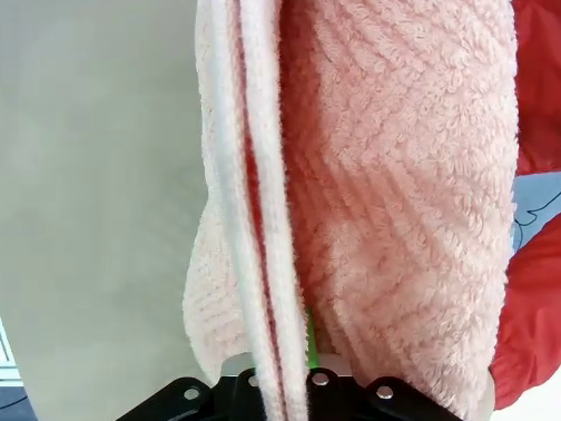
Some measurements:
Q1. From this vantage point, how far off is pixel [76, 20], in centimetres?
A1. 41.3

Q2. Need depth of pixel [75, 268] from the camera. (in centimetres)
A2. 47.5

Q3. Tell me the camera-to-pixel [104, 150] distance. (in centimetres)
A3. 45.7

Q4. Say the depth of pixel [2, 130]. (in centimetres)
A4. 41.6

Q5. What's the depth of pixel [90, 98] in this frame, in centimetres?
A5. 44.0

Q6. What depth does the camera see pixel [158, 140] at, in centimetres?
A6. 47.3

